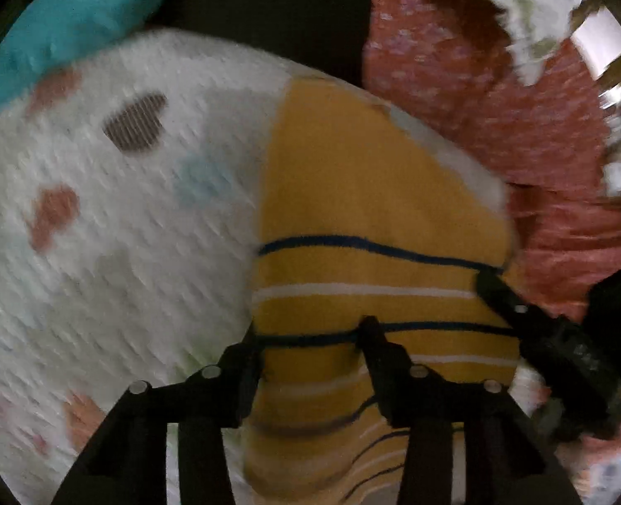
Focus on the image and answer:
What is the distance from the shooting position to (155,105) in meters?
0.20

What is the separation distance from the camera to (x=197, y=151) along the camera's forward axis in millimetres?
209

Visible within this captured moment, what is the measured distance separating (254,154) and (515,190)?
0.62 m

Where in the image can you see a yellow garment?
[360,193]

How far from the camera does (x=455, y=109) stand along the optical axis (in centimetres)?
36.5

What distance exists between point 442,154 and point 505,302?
1.137ft

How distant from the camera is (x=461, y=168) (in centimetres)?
40.7

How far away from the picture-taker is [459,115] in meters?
0.38

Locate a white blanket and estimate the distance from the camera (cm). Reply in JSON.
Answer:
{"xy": [124, 268], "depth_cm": 15.8}

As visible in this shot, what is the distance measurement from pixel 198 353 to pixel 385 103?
0.44 metres

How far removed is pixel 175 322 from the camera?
16.3cm

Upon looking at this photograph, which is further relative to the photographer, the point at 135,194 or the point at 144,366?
the point at 135,194

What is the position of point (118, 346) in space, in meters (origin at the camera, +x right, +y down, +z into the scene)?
(-0.142, 0.068, 0.139)

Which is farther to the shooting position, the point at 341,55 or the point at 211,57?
the point at 341,55

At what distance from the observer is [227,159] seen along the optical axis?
21.8 cm

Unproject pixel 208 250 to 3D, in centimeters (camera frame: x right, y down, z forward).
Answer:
(-8.0, -0.2, 18.9)

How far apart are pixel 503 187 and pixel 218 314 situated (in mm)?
665

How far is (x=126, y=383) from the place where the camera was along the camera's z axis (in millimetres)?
132

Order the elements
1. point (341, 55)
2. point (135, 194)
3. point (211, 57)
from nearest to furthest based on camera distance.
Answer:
1. point (135, 194)
2. point (211, 57)
3. point (341, 55)
